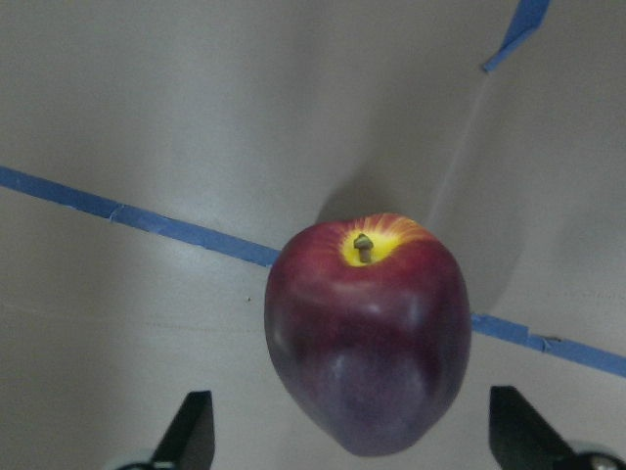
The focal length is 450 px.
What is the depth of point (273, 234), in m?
0.20
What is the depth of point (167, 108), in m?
0.19
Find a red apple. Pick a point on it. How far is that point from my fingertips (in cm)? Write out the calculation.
Where the fingertips would meet: at (348, 399), depth ≈ 16.0 cm
Red apple: at (368, 325), depth ≈ 13.7 cm
Forward = object depth − fingertip depth = 13.7 − 16.0 = -2.3 cm
Right of the fingertips ≈ 0.4 cm
Down from the fingertips ≈ -3.0 cm
Total distance = √(forward² + right² + down²) = √((-2.3)² + 0.4² + (-3.0)²) = 3.8 cm
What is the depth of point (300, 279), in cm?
15.0
